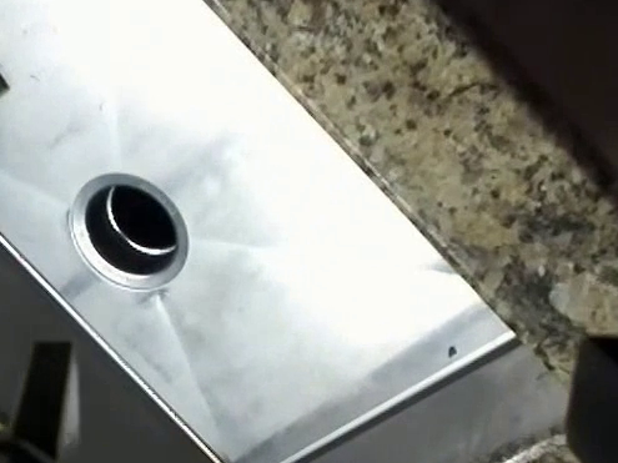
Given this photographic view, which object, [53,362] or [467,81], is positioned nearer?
[53,362]

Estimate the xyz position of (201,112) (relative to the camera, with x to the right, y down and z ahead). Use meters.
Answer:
(-0.078, -0.085, 0.658)

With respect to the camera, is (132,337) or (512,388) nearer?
(512,388)

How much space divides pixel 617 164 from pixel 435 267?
171 millimetres

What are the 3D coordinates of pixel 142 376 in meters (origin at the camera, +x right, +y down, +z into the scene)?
(-0.147, 0.129, 0.795)

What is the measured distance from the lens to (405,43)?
494 millimetres

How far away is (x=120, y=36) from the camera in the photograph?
64.8 cm

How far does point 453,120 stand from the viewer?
0.508 m

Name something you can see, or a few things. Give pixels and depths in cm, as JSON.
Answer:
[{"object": "sink", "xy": [275, 162], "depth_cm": 65.8}]

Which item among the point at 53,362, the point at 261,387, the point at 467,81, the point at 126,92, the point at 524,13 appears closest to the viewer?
the point at 53,362

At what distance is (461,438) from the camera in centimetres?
61.7

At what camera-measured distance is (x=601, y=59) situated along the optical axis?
0.683 metres

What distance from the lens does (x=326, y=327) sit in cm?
71.3

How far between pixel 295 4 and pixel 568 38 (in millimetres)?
216

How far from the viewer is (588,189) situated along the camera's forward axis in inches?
19.95

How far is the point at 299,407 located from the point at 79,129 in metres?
0.289

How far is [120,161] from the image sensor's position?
69.8 cm

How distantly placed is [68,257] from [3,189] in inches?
3.12
